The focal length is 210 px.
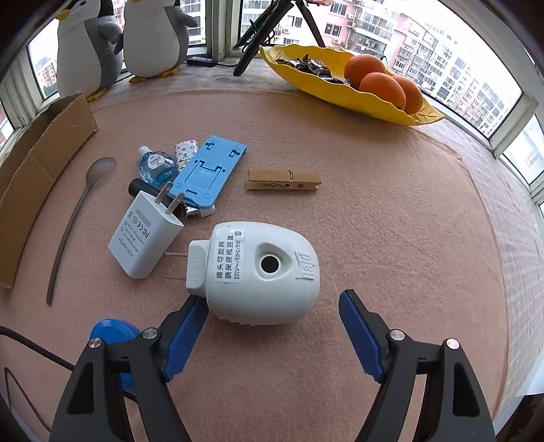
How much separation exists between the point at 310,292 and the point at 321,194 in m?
0.10

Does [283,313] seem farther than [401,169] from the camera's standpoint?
No

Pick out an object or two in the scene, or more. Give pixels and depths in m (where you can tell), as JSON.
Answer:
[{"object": "small blue bottle", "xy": [155, 165], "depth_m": 0.147}, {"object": "blue phone stand", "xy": [207, 170], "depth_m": 0.154}, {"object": "wooden clothespin", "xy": [284, 180], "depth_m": 0.159}, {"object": "white charger", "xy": [145, 235], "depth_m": 0.110}, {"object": "tripod leg", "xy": [252, 54]}, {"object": "spoon", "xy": [100, 169], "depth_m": 0.157}]

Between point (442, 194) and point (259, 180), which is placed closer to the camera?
point (259, 180)

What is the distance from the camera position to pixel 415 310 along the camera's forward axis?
0.14 meters

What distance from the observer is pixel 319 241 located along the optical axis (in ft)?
0.51

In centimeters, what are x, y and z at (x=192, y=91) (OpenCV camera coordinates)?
(-11.5, -20.7, 23.2)

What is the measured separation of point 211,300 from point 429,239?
0.20 meters

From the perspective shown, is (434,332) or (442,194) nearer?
(434,332)

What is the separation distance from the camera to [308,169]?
0.18m

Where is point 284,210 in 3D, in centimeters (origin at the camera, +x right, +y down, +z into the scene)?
(0.9, -2.0, 16.2)

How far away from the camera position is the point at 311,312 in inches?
5.18

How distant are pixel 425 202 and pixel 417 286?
0.10 meters

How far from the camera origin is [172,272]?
0.432 ft

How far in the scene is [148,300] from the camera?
0.12 m

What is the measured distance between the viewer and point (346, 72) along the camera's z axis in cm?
25.5

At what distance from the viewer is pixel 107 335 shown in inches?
3.68

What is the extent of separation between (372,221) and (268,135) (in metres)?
0.13
